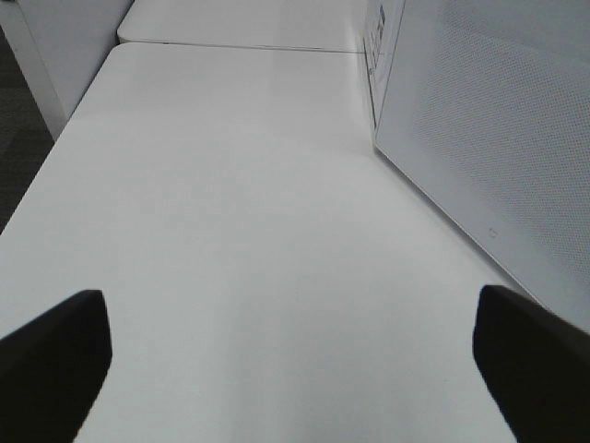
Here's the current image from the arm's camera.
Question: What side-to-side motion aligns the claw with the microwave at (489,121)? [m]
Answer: right by 0.167

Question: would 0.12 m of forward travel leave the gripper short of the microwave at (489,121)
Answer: yes

